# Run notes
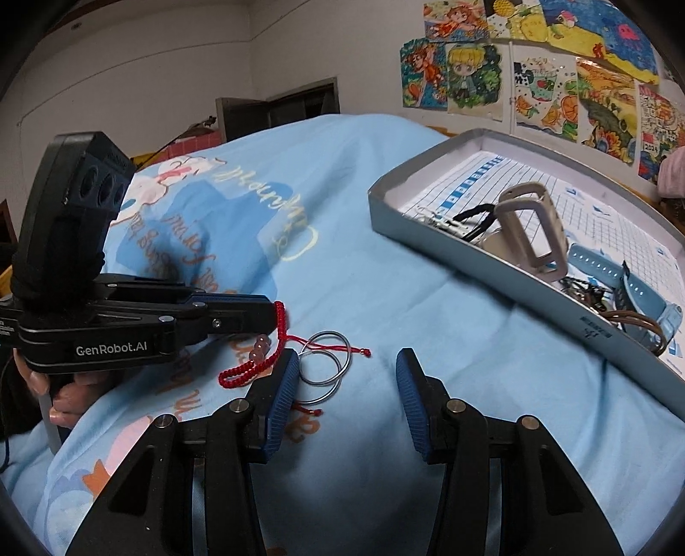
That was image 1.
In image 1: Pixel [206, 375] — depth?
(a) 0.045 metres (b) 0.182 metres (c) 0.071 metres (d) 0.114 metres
(d) 0.114 metres
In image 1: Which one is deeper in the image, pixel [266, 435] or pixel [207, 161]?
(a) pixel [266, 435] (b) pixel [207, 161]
(b) pixel [207, 161]
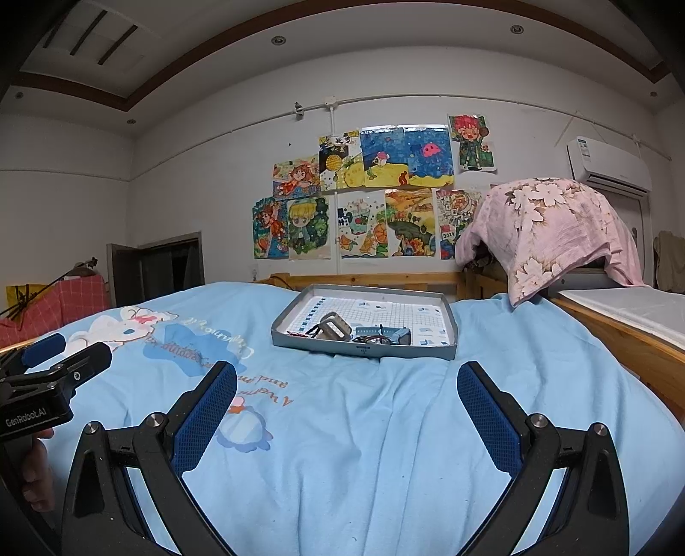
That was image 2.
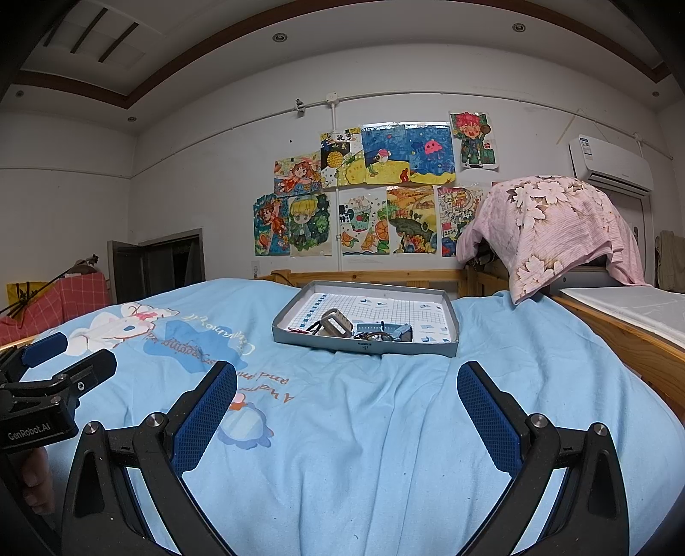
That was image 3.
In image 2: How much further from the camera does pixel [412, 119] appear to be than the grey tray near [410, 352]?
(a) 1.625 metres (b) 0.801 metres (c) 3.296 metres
(b) 0.801 metres
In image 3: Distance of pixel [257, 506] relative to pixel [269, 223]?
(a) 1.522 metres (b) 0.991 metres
(a) 1.522 metres
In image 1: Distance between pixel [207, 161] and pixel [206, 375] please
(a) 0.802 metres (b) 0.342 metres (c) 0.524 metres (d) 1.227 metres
(b) 0.342 metres
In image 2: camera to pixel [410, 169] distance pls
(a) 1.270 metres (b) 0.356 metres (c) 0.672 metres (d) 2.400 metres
(a) 1.270 metres
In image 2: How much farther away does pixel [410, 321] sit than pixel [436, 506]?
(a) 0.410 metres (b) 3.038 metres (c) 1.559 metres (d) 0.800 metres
(a) 0.410 metres
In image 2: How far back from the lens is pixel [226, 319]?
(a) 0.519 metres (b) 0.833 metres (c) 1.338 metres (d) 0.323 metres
(a) 0.519 metres
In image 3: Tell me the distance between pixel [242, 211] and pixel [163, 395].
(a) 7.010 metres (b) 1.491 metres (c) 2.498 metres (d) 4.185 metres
(b) 1.491 metres
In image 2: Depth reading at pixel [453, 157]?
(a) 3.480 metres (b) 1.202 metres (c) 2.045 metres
(b) 1.202 metres
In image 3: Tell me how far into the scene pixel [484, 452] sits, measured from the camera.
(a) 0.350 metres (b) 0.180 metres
(b) 0.180 metres
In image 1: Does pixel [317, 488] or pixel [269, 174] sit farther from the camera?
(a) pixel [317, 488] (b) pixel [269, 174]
(b) pixel [269, 174]
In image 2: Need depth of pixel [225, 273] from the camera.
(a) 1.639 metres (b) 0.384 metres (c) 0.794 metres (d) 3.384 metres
(a) 1.639 metres
